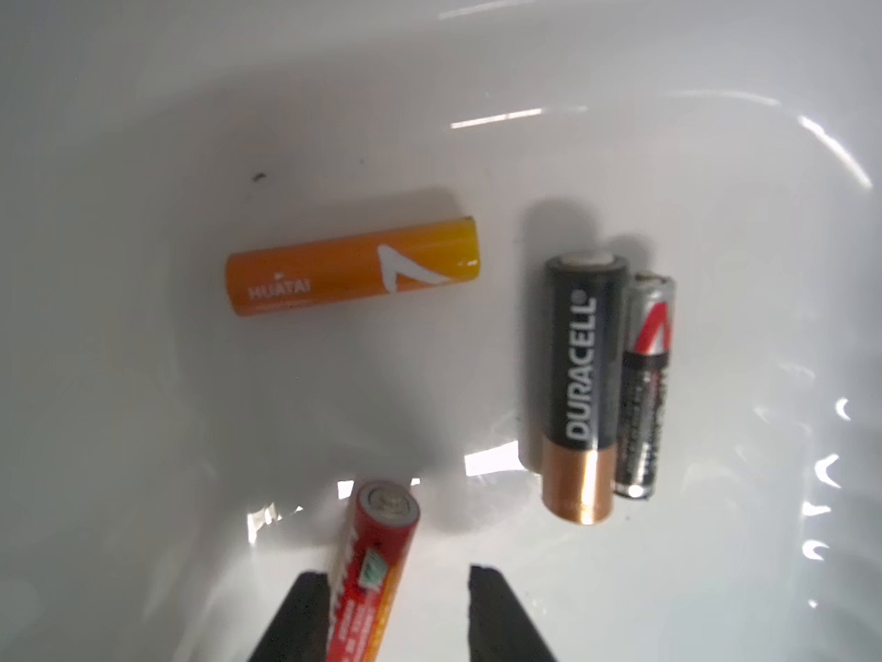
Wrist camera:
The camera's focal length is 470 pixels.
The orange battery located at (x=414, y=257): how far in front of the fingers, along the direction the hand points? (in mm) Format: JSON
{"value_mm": 15}
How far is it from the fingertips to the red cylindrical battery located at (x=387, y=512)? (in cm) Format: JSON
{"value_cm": 1.3}
